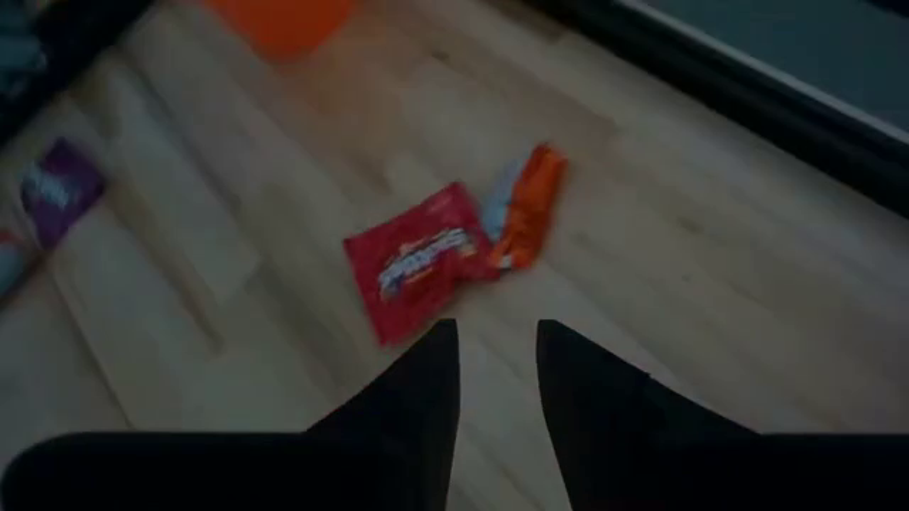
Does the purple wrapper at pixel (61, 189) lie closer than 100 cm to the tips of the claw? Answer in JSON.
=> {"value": true}
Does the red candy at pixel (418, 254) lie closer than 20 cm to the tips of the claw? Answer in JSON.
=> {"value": true}
